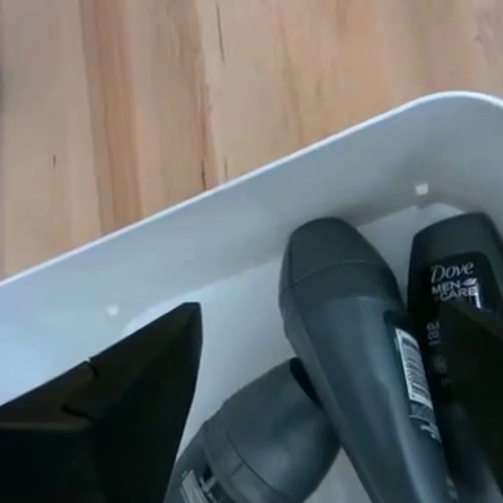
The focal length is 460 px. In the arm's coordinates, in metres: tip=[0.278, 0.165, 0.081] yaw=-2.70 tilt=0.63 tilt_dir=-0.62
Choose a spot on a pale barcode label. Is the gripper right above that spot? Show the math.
Pale barcode label: at (410, 351)
Where the gripper would land: (354, 327)
Offset right in the image ≈ 0.014 m
Offset up in the image ≈ -0.007 m
Image right, in the arm's axes = (cos(yaw), sin(yaw)) = (cos(-2.70), sin(-2.70)) = (-0.904, -0.427)
Image up, in the arm's axes = (-sin(yaw), cos(yaw)) = (0.427, -0.904)
Move = offset right × image right + offset up × image up = 0.014 × (-0.904, -0.427) + (-0.007) × (0.427, -0.904) = (-0.016, 0.000) m
Goal = tip + move = (0.278, 0.165) + (-0.016, 0.000) = (0.262, 0.165) m
Distance to move = √((-0.016)² + 0.000²) = 0.016 m
Lined up (within 0.02 m)? 0.016 < 0.02, so yes
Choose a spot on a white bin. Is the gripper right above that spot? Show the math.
White bin: at (453, 148)
Where the gripper would land: (354, 327)
Offset right in the image ≈ 0.031 m
Offset up in the image ≈ 0.055 m
Image right, in the arm's axes = (cos(yaw), sin(yaw)) = (cos(-2.70), sin(-2.70)) = (-0.904, -0.427)
Image up, in the arm's axes = (-sin(yaw), cos(yaw)) = (0.427, -0.904)
Move = offset right × image right + offset up × image up = 0.031 × (-0.904, -0.427) + 0.055 × (0.427, -0.904) = (-0.005, -0.063) m
Goal = tip + move = (0.278, 0.165) + (-0.005, -0.063) = (0.273, 0.102) m
Distance to move = √((-0.005)² + (-0.063)²) = 0.063 m
Lined up (within 0.02 m)? 0.063 ≥ 0.02, so no
